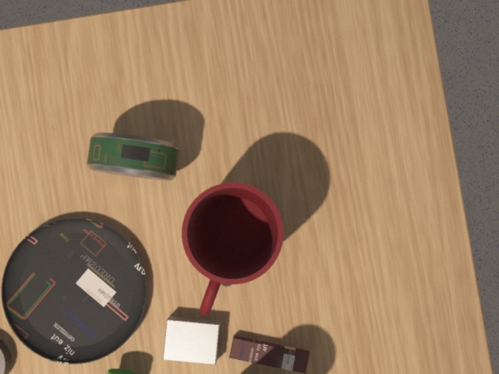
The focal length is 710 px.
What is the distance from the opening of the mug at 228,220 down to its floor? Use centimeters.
9.7 cm
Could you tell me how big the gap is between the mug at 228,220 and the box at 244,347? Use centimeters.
4.5 cm
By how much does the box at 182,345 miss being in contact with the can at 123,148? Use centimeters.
13.6 cm
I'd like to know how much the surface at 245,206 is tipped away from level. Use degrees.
0 deg
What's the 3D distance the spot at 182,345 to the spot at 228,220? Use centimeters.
13.0 cm
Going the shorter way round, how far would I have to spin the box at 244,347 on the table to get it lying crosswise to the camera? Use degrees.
12 deg
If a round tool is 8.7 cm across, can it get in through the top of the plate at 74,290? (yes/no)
yes
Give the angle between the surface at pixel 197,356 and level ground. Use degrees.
0 deg
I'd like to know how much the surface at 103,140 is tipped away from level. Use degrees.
34 deg
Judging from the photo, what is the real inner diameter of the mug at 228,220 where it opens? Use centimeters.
7.9 cm
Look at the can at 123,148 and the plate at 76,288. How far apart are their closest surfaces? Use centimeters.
4.9 cm
